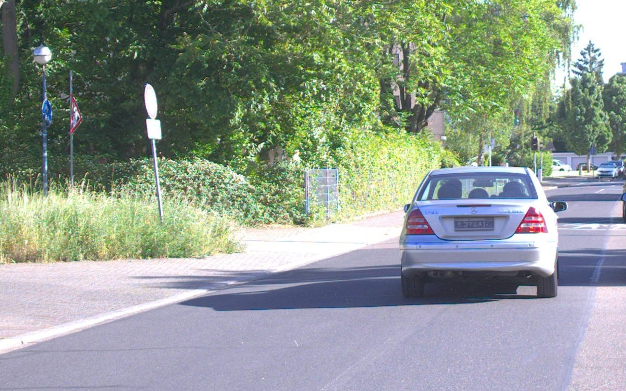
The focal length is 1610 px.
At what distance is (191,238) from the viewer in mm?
27127

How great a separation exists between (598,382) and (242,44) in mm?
23387

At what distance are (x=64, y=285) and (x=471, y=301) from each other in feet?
22.3

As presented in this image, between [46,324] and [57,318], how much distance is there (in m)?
0.69

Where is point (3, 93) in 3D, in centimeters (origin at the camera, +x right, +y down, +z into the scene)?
(-712, -233, 3713)

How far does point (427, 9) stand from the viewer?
35.2m

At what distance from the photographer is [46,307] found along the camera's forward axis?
19.0 metres

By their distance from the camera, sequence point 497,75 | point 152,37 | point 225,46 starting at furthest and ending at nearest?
point 497,75
point 152,37
point 225,46

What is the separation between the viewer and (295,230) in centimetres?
3739

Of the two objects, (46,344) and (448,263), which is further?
(448,263)

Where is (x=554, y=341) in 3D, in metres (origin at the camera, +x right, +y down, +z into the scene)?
(2.06, 1.24, 13.68)

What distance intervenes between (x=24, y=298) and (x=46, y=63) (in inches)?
850

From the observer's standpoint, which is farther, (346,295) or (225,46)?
(225,46)

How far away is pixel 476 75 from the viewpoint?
59.8 metres

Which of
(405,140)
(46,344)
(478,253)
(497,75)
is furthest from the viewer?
(497,75)

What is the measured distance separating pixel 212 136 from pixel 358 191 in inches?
262

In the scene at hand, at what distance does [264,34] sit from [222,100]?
2092 millimetres

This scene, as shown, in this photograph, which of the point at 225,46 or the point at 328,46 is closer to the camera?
the point at 225,46

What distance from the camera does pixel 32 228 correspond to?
87.1 ft

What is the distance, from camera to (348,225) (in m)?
40.2

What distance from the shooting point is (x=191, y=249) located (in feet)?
87.7

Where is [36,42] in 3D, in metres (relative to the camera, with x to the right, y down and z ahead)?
(-7.32, -4.01, 42.61)

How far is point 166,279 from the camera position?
23359 millimetres
